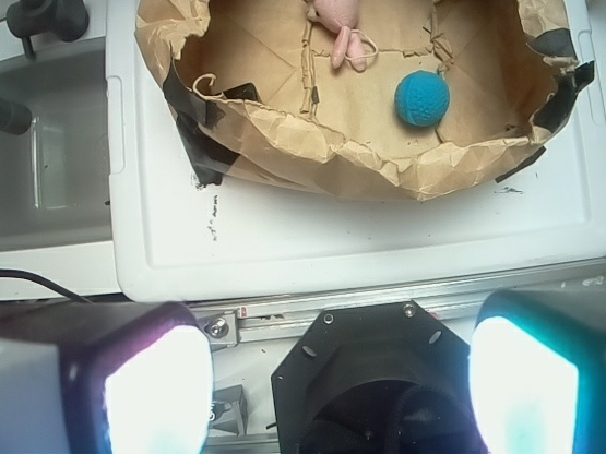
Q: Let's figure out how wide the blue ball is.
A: 4.0 centimetres
